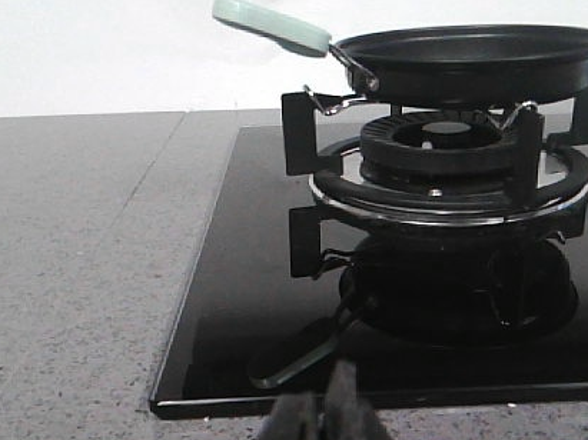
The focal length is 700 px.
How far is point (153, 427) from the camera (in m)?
0.24
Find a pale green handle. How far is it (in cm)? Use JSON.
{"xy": [272, 23], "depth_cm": 35.8}
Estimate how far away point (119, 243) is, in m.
0.40
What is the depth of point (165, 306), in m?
0.32
